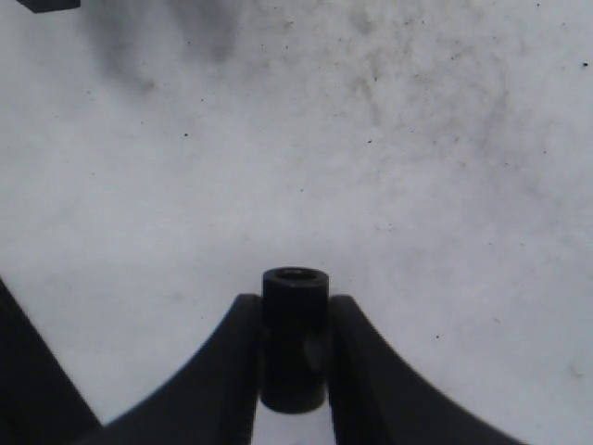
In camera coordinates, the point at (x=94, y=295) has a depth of 25.0 centimeters.
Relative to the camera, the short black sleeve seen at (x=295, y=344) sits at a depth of 10.7 centimeters.
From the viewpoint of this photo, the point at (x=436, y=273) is 28.2 centimeters away.
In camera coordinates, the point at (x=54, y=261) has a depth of 24.8 centimeters.
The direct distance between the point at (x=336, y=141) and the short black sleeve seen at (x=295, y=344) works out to 18.4 centimeters.
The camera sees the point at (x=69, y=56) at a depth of 25.3 centimeters.
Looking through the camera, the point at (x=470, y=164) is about 28.8 centimeters away.
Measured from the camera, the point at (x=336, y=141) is 27.5 centimeters away.
